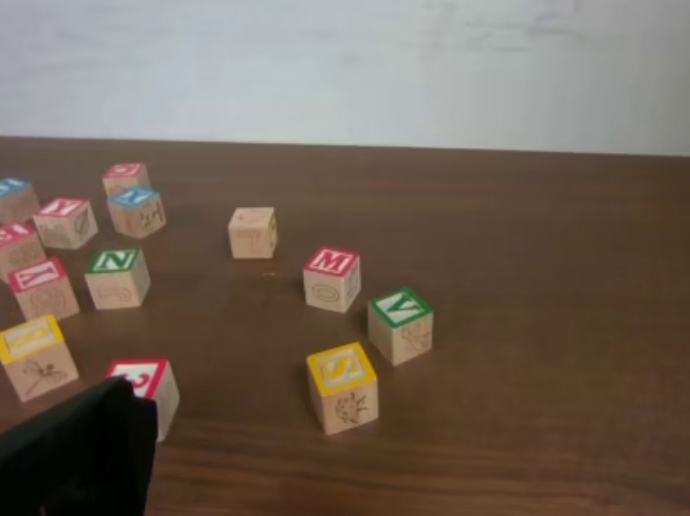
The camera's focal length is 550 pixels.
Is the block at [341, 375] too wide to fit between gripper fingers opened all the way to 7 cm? No.
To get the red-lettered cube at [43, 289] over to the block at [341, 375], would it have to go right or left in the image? Right.
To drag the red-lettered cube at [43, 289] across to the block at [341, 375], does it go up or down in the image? Down.
